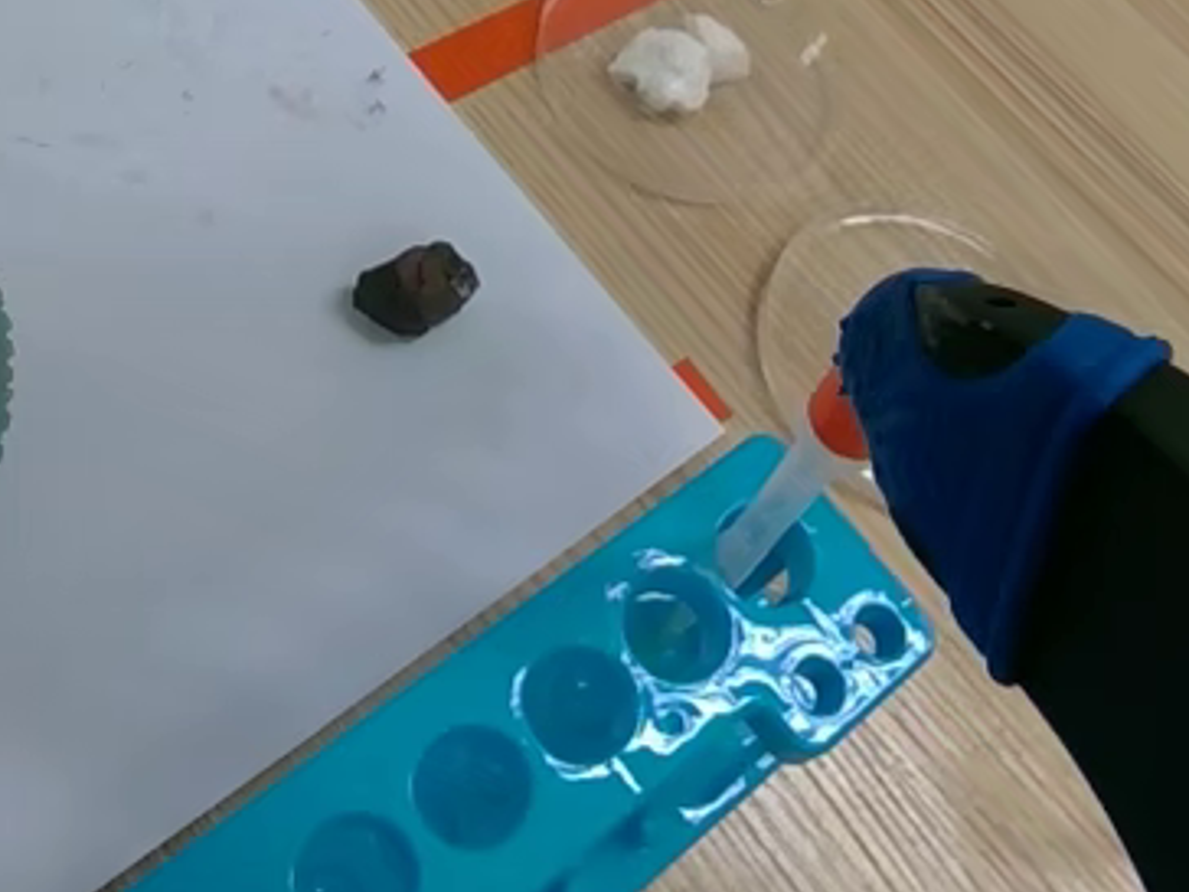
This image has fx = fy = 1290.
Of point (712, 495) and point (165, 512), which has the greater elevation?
point (712, 495)
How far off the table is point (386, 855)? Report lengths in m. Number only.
0.050
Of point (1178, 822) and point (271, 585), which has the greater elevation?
point (1178, 822)
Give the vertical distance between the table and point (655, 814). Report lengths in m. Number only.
0.045
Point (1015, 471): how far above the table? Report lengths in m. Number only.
0.200
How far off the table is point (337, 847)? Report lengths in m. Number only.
0.049
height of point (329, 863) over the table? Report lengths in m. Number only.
0.048
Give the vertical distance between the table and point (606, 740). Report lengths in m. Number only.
0.055
